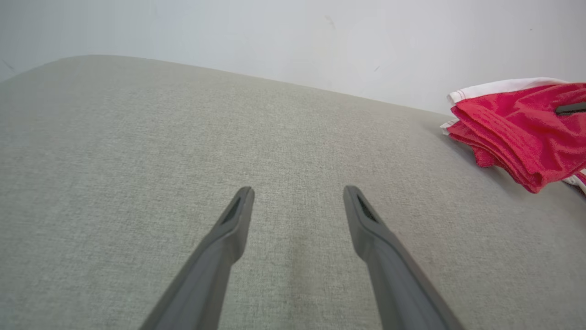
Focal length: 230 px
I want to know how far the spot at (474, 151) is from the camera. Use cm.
27.0 centimetres
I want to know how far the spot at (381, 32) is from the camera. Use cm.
56.9 centimetres
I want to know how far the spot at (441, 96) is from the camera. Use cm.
68.3 centimetres
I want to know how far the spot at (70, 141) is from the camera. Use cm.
18.2 centimetres
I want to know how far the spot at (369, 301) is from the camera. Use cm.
13.6 centimetres
